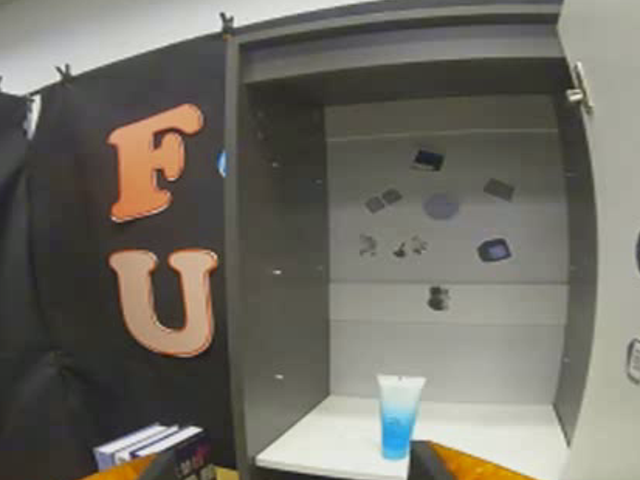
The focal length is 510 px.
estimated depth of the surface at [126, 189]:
114 cm
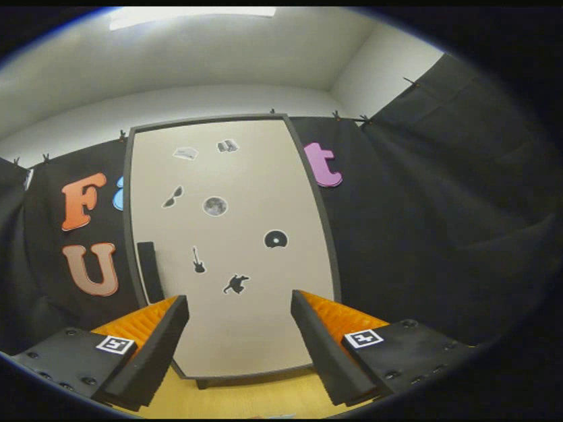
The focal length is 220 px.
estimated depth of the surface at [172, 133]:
43 cm
